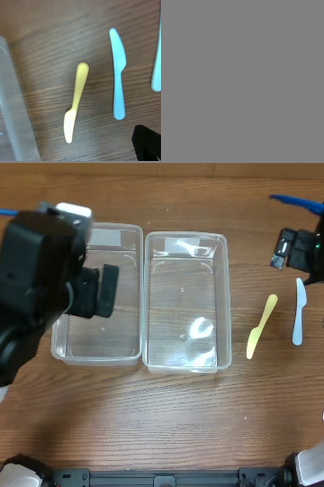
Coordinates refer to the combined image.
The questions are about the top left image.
> What is the lateral distance, with direction, from the gripper tips to the yellow plastic knife at (74, 100)?
A: right 2.5 cm
B: left 2.5 cm
A: right 2.5 cm
> Work out how far left or right the blue knife at (118, 76) is from the claw.
A: left 10.7 cm
B: right 10.7 cm
B: right 10.7 cm
> Along the gripper's pointing direction, would the blue knife at (118, 76) lie beyond a 31 cm advance?
A: Yes
B: No
B: No
